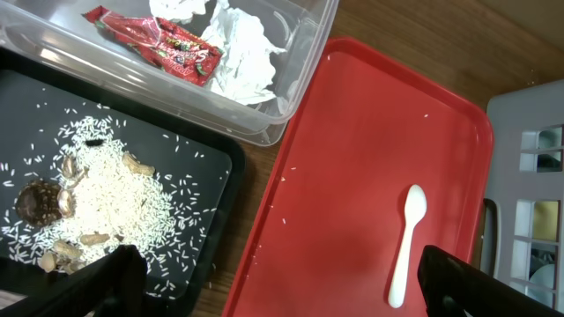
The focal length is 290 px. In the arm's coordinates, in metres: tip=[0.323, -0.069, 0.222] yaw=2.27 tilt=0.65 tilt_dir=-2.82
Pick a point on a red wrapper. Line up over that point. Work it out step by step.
Red wrapper: at (169, 47)
Spot straight below the gripper: (225, 218)
Offset right in the picture ~ -0.066 m
Offset up in the picture ~ 0.178 m
Picture right, in the arm's axes = (cos(yaw), sin(yaw)) = (cos(2.27), sin(2.27)) = (-0.644, 0.765)
Picture up, in the arm's axes = (-sin(yaw), cos(yaw)) = (-0.765, -0.644)
Move = offset right * picture right + offset up * picture up = -0.066 * (-0.644, 0.765) + 0.178 * (-0.765, -0.644) = (-0.094, -0.165) m
Goal = tip + move = (0.323, -0.069) + (-0.094, -0.165) = (0.229, -0.234) m
Length of the move = sqrt((-0.094)**2 + (-0.165)**2) = 0.190 m
Lined up before moving (within 0.02 m)? 0.190 >= 0.02, so no
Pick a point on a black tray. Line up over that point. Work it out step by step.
Black tray: at (33, 84)
Spot straight below the gripper: (225, 218)
Offset right in the picture ~ -0.191 m
Offset up in the picture ~ 0.130 m
Picture right, in the arm's axes = (cos(yaw), sin(yaw)) = (cos(2.27), sin(2.27)) = (-0.644, 0.765)
Picture up, in the arm's axes = (-sin(yaw), cos(yaw)) = (-0.765, -0.644)
Move = offset right * picture right + offset up * picture up = -0.191 * (-0.644, 0.765) + 0.130 * (-0.765, -0.644) = (0.024, -0.230) m
Goal = tip + move = (0.323, -0.069) + (0.024, -0.230) = (0.347, -0.299) m
Length of the move = sqrt(0.024**2 + (-0.230)**2) = 0.231 m
Lined up before moving (within 0.02 m)? 0.231 >= 0.02, so no
